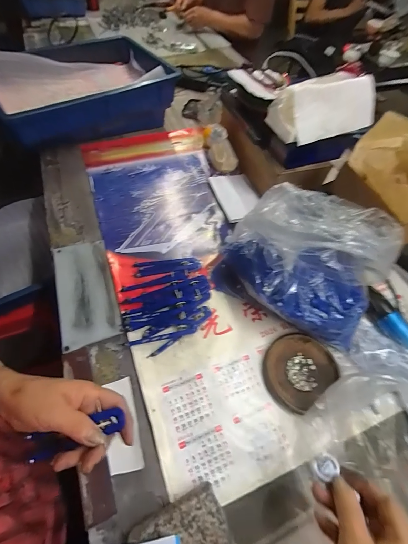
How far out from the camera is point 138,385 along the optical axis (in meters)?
0.41

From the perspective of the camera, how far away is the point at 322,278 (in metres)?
0.42

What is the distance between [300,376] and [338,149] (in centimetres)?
45.6

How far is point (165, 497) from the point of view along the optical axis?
35.7cm

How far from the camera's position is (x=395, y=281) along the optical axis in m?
0.56

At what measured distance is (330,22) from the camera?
1825 mm

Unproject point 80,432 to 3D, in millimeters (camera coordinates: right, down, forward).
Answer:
(-126, 159, 281)

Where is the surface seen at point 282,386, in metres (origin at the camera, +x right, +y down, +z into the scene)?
(0.114, 0.169, 0.439)

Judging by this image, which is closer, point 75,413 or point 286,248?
point 75,413

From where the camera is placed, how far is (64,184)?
0.61 metres

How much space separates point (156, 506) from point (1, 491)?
17.8 cm

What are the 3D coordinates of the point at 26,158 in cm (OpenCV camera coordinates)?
(-118.9, -75.8, 168.0)

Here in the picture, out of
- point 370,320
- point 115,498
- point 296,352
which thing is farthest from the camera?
point 370,320

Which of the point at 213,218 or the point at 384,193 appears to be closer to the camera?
the point at 384,193

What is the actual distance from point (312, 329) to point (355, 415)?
0.432 ft

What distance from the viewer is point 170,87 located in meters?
0.65

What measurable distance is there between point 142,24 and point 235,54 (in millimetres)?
540

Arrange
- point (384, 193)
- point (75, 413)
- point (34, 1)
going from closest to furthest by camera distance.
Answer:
point (75, 413)
point (384, 193)
point (34, 1)

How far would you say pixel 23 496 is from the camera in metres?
0.30

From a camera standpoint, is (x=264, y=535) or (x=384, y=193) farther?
(x=384, y=193)

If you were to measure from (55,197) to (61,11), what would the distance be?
4.464ft

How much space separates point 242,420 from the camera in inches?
16.35

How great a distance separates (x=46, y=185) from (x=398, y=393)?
776 millimetres
